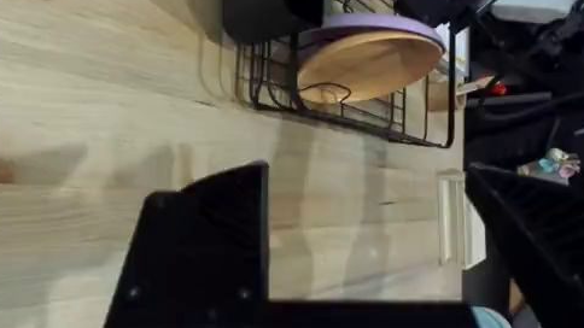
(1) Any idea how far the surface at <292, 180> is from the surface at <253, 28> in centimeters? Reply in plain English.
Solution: I'd say 21.7 cm.
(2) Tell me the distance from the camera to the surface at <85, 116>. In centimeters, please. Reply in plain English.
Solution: Around 35.9 cm.
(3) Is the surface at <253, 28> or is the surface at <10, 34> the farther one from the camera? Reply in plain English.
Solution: Looks like the surface at <253, 28>.
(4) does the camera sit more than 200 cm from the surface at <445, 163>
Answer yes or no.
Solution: No
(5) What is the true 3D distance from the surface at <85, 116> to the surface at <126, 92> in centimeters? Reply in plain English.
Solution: About 4.5 cm, straight-line.
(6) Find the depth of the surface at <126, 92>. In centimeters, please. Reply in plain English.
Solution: I'd say 38.8 cm.
